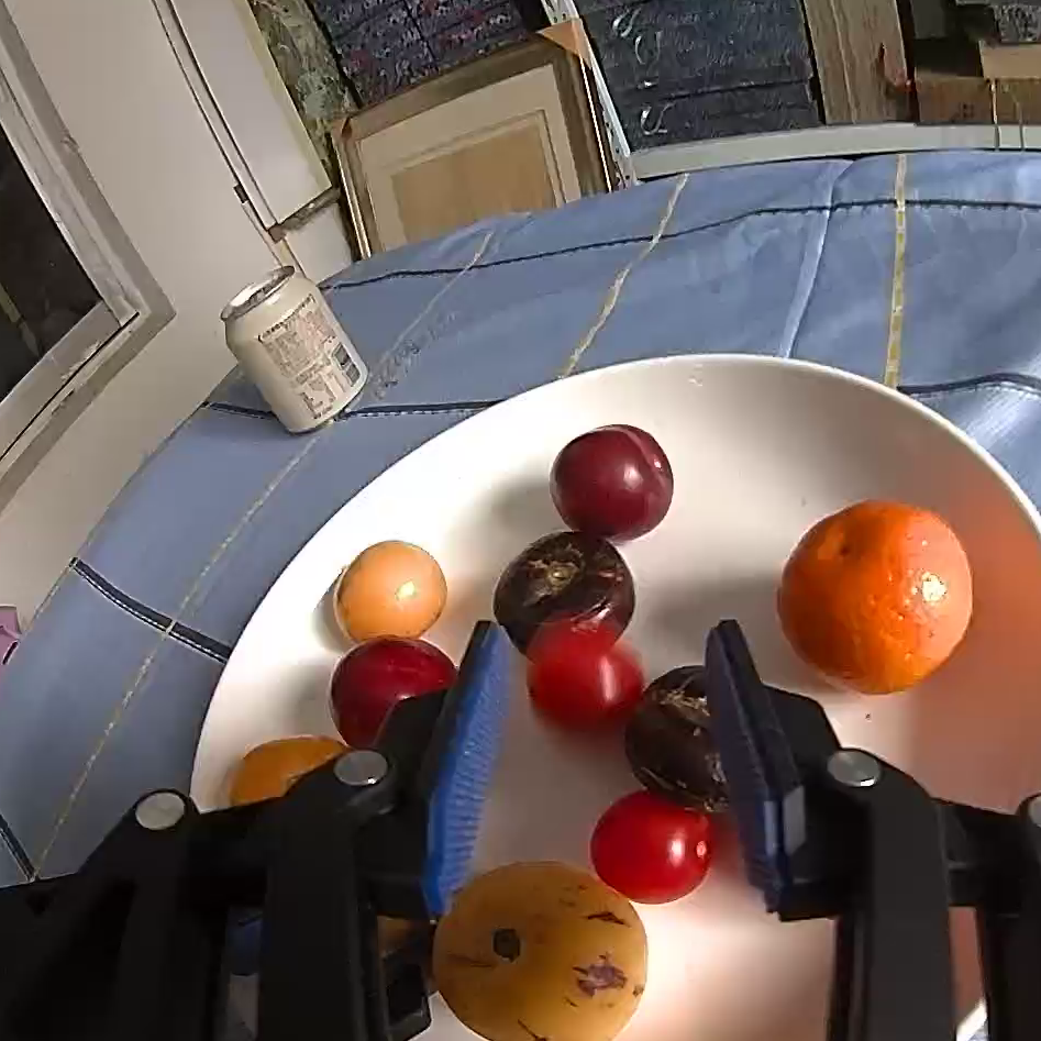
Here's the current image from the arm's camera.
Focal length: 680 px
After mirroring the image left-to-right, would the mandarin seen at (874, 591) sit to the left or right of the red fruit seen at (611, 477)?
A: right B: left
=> B
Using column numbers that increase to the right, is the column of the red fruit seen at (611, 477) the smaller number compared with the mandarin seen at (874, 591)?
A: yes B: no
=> A
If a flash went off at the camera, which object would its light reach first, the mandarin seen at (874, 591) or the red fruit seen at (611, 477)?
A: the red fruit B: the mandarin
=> B
